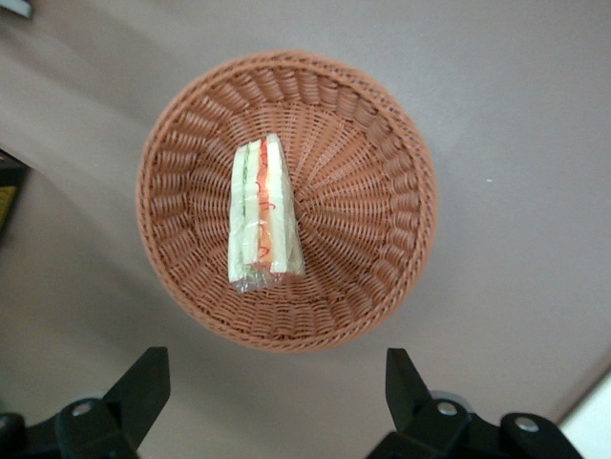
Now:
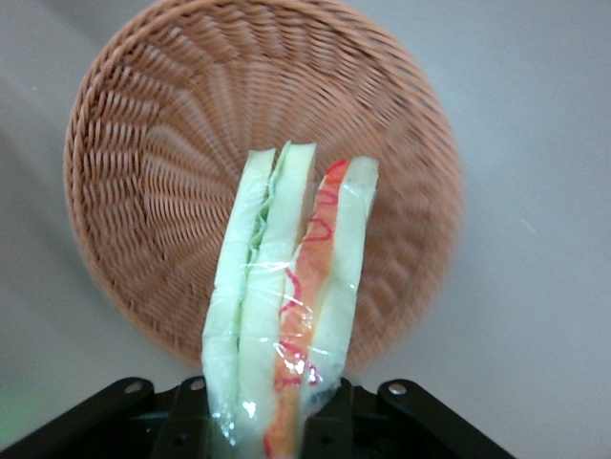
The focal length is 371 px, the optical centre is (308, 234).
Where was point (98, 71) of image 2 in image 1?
[156, 138]
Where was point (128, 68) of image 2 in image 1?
[175, 132]
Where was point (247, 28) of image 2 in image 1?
[254, 86]
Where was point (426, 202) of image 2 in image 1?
[408, 177]
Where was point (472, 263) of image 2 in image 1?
[455, 218]
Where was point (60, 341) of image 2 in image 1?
hidden
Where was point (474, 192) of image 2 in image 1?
[442, 165]
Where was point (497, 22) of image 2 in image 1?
[426, 44]
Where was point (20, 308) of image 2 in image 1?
[105, 345]
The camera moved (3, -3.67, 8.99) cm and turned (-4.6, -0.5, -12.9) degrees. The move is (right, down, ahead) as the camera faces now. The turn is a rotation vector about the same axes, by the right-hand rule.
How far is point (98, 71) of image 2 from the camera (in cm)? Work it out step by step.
In image 1: (156, 138)
Lens distortion: small
With the camera's turn undone = (156, 138) rotated by (4.6, 0.5, 12.9) degrees = (185, 74)
Shift in x = 185 − 98 = 87 px
Pixels from centre = 185 − 308 = -123 px
Depth = (focal length × move right − pixels from centre × move ahead) ÷ shift = (371 × 3 − (-123) × 8.99) ÷ 87 = (1113 − (-1105.77)) ÷ 87 = 2218.77 ÷ 87 = 25.5 cm
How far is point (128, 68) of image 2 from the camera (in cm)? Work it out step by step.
In image 1: (175, 132)
Lens distortion: small
With the camera's turn undone = (175, 132) rotated by (4.6, 0.5, 12.9) degrees = (205, 72)
Shift in x = 205 − 128 = 77 px
Pixels from centre = 205 − 308 = -103 px
Depth = (focal length × move right − pixels from centre × move ahead) ÷ shift = (371 × 3 − (-103) × 8.99) ÷ 77 = (1113 − (-925.97)) ÷ 77 = 2038.97 ÷ 77 = 26.5 cm
